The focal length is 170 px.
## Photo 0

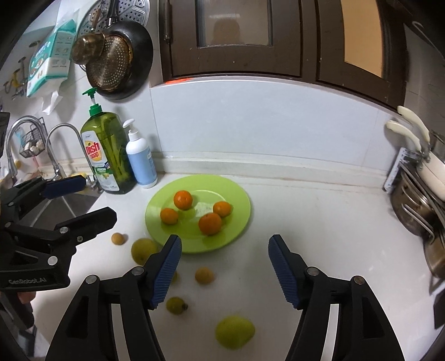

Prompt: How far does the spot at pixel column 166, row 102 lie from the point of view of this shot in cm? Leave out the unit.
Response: 36.5

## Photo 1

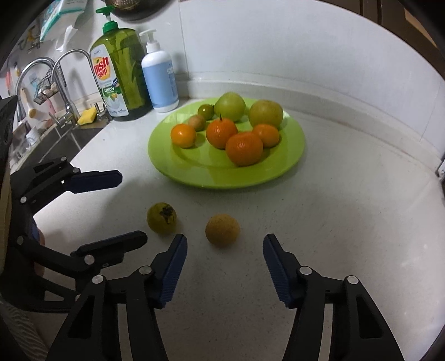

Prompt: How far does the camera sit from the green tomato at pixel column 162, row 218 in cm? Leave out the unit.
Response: 14.2

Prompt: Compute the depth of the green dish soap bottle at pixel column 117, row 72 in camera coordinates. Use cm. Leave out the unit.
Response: 22.2

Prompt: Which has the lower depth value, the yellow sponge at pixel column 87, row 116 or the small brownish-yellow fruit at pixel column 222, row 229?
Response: small brownish-yellow fruit

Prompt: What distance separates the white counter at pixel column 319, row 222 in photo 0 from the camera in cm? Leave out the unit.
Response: 32.7

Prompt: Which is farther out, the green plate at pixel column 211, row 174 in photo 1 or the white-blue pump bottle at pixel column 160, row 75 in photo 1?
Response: white-blue pump bottle

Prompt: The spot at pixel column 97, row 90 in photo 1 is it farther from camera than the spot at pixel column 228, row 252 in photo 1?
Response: Yes.

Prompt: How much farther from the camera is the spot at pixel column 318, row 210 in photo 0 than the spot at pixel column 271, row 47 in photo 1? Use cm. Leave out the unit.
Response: 12.6

